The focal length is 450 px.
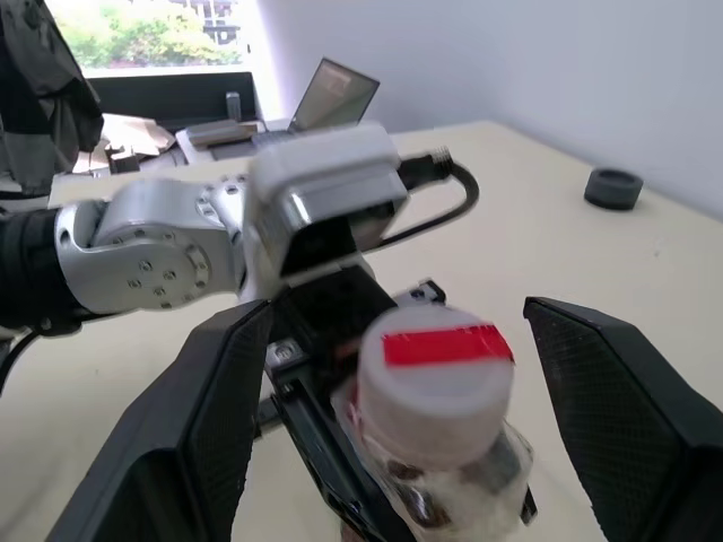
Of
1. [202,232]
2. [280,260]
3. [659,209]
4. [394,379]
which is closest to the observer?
[394,379]

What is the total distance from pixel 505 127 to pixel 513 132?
0.034 meters

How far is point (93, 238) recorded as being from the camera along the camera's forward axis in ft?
0.729

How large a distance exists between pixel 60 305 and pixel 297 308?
0.148 m

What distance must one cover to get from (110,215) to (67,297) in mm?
50

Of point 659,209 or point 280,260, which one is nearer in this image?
point 280,260

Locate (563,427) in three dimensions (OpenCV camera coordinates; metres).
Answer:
(0.041, 0.031, 0.087)

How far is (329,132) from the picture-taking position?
0.465ft

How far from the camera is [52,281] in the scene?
0.223m

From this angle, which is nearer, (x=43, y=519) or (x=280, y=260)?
(x=280, y=260)

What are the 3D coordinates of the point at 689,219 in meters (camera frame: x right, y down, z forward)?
(0.439, -0.066, 0.576)

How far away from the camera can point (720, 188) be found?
1.896ft

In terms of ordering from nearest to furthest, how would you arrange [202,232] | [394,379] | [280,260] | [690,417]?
[690,417], [394,379], [280,260], [202,232]

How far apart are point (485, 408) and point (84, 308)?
0.222m

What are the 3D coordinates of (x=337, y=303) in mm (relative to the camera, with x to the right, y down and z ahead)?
(-6, 12, 168)

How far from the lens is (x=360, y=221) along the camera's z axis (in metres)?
0.146

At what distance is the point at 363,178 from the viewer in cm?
13.9

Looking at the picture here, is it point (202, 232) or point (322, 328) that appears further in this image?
point (202, 232)

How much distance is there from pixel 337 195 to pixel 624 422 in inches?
3.67

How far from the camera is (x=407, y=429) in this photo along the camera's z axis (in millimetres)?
99

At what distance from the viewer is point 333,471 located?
0.132m

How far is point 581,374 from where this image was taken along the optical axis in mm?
81

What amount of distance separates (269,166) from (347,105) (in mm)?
971
